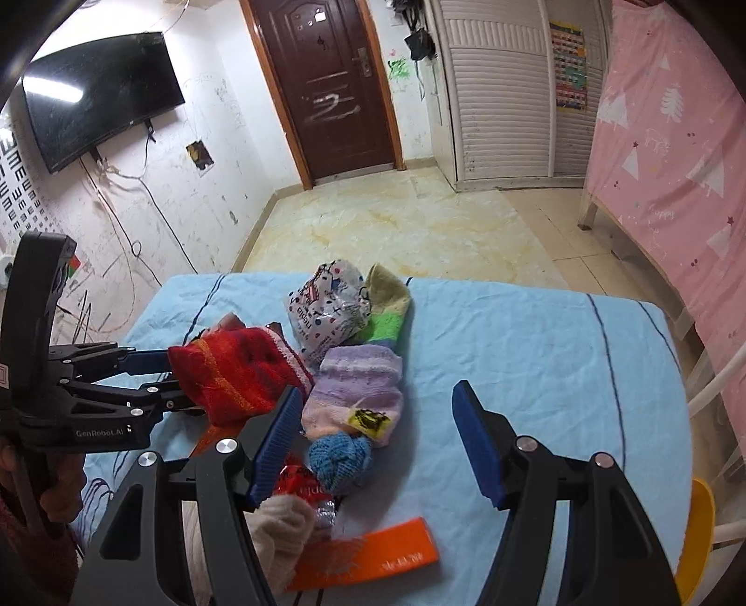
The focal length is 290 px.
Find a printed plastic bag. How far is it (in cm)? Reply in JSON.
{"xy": [330, 308], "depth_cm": 18.9}
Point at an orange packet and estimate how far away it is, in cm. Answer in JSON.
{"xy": [402, 547], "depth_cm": 9.6}
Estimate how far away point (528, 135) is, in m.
1.422
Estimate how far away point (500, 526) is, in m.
0.108
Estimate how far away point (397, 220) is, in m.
1.685
